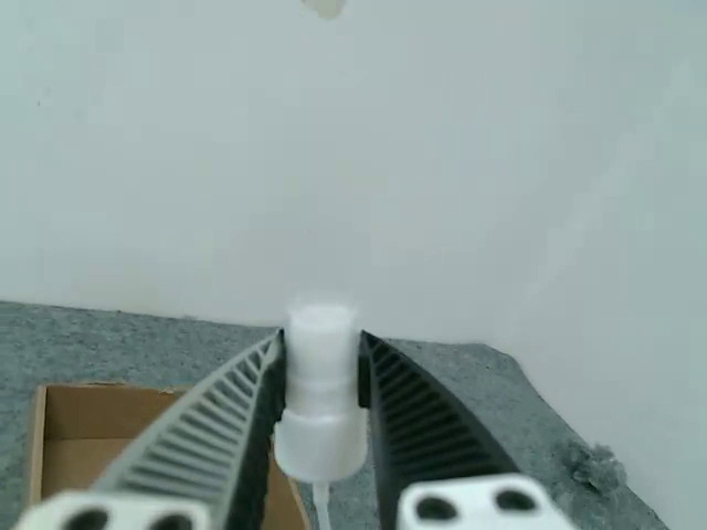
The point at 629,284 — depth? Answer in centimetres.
73
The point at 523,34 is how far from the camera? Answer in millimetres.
561
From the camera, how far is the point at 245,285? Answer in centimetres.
57
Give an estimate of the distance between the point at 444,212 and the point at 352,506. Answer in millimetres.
370
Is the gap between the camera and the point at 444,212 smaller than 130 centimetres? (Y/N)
Y
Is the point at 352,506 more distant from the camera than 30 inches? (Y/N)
N
